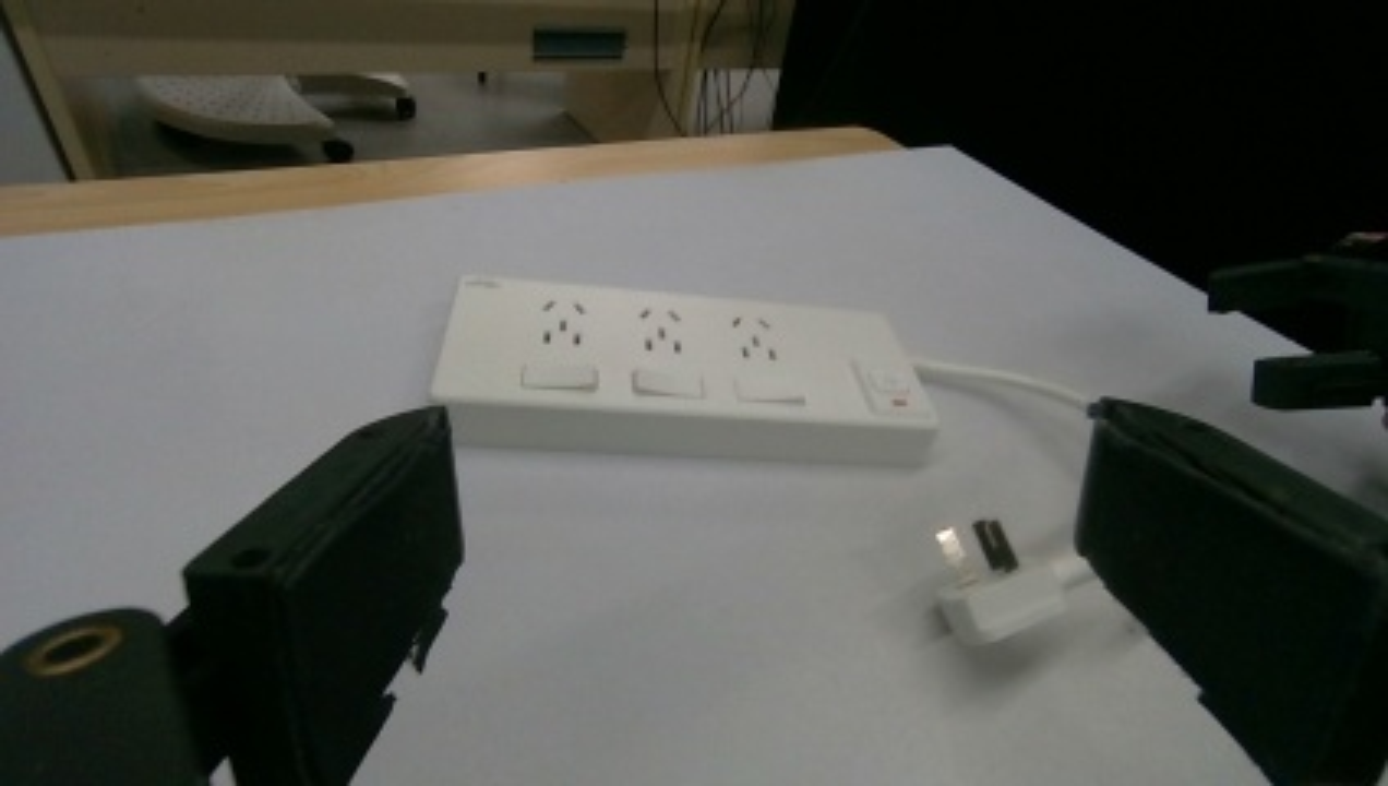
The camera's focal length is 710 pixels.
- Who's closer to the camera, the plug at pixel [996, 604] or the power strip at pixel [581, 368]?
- The plug, it seems.
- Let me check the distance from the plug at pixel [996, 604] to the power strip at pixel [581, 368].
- Approximately 17.6 centimeters.
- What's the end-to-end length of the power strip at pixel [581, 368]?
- My estimate is 20.9 centimeters.
